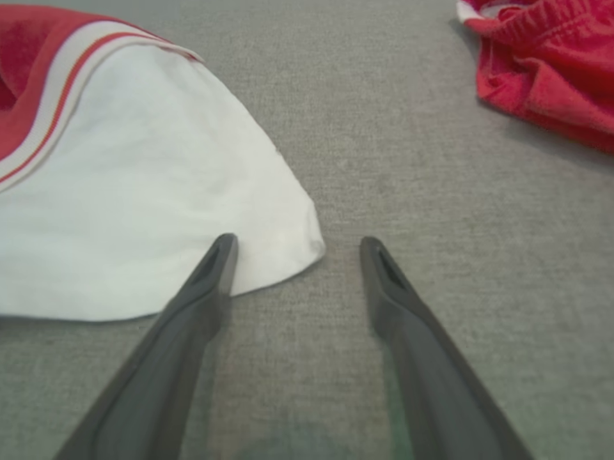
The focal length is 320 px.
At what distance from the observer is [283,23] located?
20.2 cm

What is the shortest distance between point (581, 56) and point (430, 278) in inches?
3.95

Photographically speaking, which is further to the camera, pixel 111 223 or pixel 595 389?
pixel 111 223

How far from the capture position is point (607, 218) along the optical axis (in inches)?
4.16

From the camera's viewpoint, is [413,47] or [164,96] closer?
[164,96]

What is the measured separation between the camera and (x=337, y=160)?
0.123 metres

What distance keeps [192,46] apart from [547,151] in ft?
0.640

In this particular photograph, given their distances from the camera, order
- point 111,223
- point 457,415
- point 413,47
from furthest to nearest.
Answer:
point 413,47
point 111,223
point 457,415

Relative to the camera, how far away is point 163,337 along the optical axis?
69mm

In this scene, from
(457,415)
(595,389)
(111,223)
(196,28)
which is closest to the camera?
(457,415)

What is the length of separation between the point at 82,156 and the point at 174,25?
15.4 cm

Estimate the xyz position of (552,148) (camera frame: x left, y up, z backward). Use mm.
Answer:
(-96, 32, -123)

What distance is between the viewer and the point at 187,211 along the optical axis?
111 mm

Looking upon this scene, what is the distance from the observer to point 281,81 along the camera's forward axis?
0.514 feet

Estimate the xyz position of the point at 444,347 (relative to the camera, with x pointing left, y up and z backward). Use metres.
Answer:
(-0.030, -0.025, -0.069)

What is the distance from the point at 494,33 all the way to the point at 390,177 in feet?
0.304

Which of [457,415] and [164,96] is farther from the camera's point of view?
[164,96]

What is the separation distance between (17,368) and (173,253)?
0.179ft

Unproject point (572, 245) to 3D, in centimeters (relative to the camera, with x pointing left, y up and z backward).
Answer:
(-8.5, -0.5, -10.1)

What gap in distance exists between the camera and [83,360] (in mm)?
88

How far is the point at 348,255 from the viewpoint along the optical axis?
0.331 feet

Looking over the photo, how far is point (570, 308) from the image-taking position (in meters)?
0.091

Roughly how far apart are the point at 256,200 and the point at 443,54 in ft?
0.436
